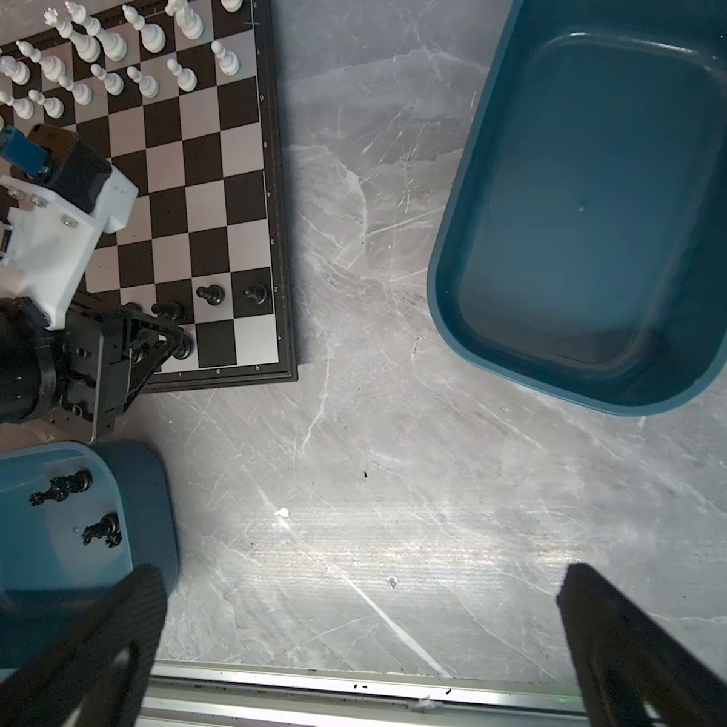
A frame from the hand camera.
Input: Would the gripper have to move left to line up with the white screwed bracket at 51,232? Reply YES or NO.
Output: YES.
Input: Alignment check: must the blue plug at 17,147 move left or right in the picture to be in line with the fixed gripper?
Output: Right.
